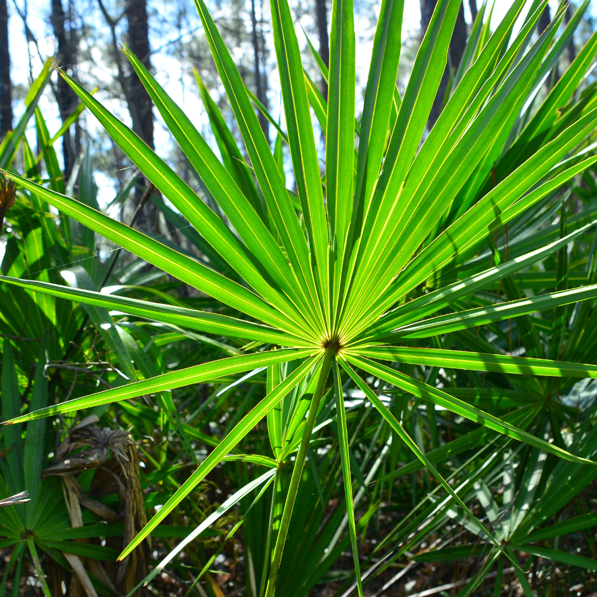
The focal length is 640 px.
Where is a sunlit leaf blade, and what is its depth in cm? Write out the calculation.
Position in the image: (428, 193)
Edge pixels: (347, 317), (553, 23)
Span in pixels = √((553 − 347)² + (317 − 23)²) = 359 px
True span ≈ 45.0 cm
Distance from the camera = focal length × true span ÷ span in pixels = 640 × 45.0 ÷ 359 = 80.2 cm
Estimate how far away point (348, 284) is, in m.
0.874
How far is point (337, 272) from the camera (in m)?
0.863
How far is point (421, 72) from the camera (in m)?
0.769
